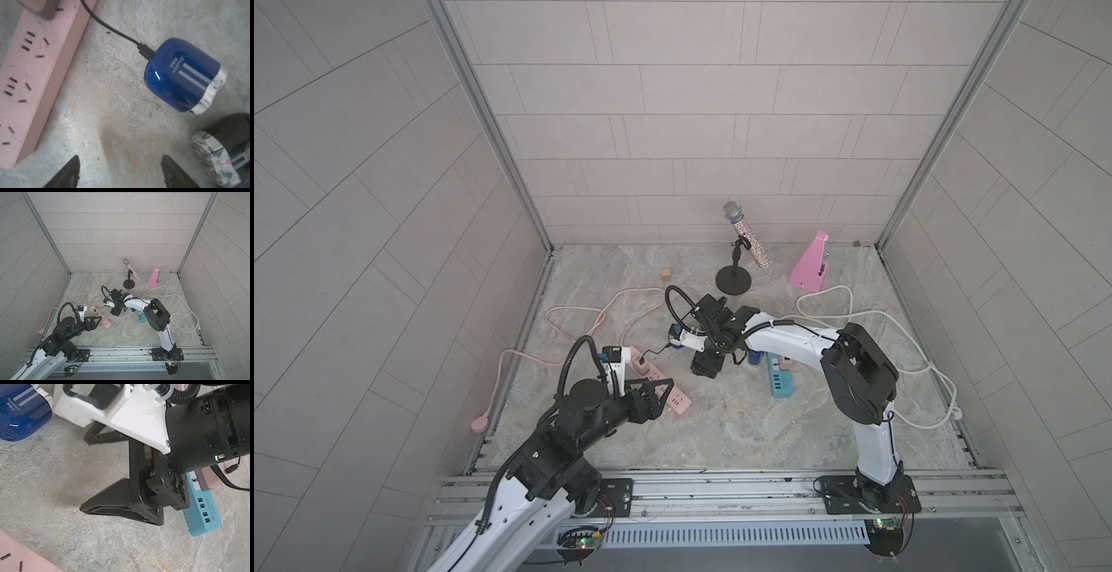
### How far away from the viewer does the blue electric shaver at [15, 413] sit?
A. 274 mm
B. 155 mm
A

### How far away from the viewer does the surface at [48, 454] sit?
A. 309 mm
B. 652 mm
A

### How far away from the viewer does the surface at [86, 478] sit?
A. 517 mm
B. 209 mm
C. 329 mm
C

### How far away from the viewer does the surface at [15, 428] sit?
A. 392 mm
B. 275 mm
B

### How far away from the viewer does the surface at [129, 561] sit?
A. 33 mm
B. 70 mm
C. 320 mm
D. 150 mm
C

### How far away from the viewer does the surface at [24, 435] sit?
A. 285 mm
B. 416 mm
A

